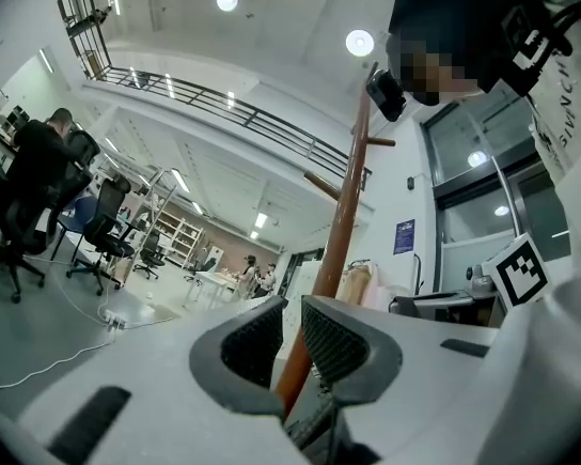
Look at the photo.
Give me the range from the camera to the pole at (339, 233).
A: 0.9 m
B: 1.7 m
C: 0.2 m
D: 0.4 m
C
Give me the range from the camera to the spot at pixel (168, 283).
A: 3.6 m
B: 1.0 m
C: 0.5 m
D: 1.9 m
A
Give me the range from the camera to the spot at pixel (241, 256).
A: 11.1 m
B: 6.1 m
B
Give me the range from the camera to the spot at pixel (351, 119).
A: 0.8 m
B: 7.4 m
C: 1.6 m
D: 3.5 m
D
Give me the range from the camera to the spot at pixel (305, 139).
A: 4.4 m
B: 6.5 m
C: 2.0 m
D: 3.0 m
D
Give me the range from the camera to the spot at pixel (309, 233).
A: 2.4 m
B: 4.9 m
B
